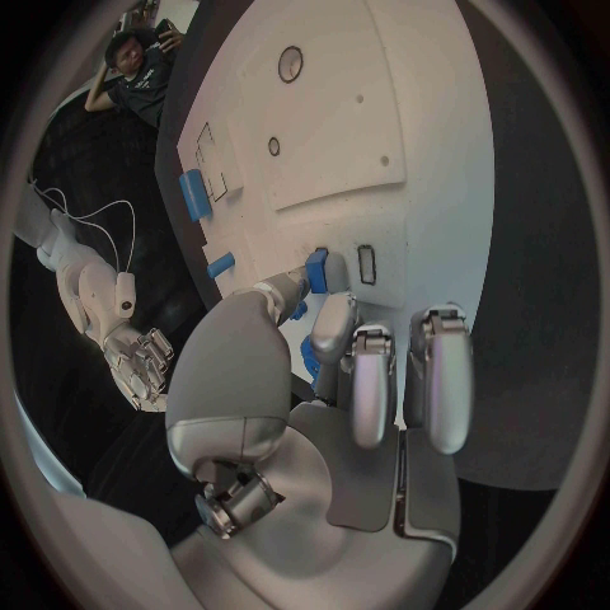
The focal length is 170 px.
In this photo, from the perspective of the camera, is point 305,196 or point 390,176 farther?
point 305,196

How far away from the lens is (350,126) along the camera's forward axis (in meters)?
0.077

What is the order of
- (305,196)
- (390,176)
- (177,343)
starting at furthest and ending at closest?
(177,343), (305,196), (390,176)

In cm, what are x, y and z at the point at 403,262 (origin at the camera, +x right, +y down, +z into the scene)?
(6.2, -2.3, 10.2)

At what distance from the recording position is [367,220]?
102 mm

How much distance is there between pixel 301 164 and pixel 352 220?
0.158ft

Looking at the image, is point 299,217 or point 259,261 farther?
point 259,261

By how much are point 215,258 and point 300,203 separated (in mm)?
203

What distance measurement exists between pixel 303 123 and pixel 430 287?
0.403 ft

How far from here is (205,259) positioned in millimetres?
350

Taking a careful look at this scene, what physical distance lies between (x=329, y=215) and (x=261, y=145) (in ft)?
0.248

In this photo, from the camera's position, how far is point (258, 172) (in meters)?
0.139

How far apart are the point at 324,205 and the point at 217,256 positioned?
0.688ft

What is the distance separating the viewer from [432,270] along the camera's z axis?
95 millimetres

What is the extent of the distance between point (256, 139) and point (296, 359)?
241mm

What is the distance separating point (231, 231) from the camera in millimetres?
214

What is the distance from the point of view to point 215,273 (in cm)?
20.4

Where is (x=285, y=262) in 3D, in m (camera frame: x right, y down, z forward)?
(-0.023, -0.035, 0.173)

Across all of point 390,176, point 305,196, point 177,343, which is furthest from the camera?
point 177,343

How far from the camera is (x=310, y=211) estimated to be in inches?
5.13

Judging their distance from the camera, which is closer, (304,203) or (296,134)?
(296,134)

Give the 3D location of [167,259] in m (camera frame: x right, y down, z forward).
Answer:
(-0.835, -0.218, 0.817)

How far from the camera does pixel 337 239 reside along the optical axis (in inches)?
4.76
